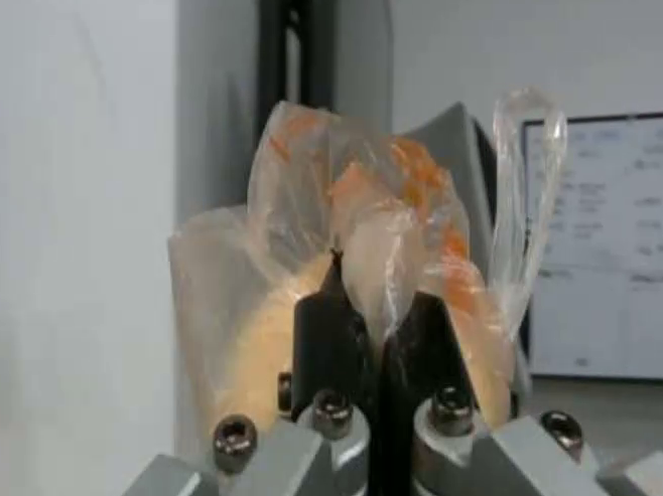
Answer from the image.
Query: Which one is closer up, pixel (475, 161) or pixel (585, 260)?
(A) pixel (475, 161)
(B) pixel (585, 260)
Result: (A) pixel (475, 161)
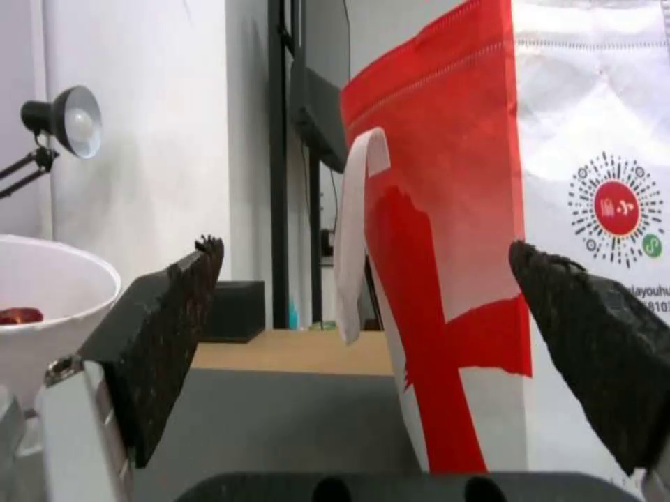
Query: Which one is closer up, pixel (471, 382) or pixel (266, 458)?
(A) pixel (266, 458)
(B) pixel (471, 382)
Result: (B) pixel (471, 382)
